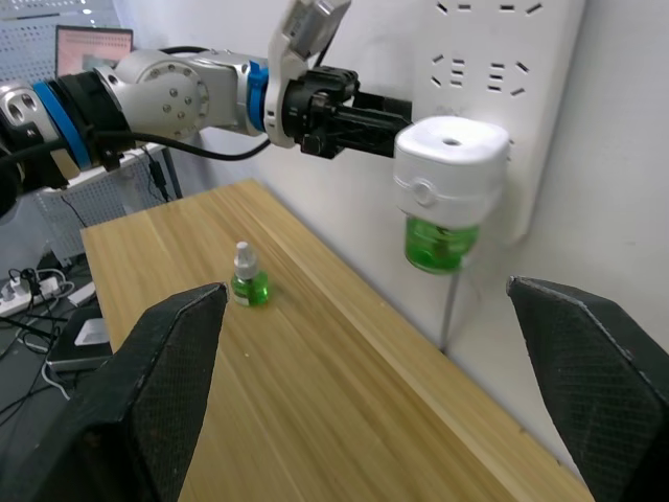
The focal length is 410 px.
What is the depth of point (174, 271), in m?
0.565
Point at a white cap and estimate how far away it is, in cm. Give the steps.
Position in the image: (247, 267)
Edges: (246, 243), (246, 279)
Span in the image = 279 - 243 = 36 px
Actual span ≈ 4.5 cm
Depth = focal length · actual span / span in the image = 410 · 4.5 / 36 = 51.2 cm
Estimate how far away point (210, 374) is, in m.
0.093
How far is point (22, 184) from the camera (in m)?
0.259
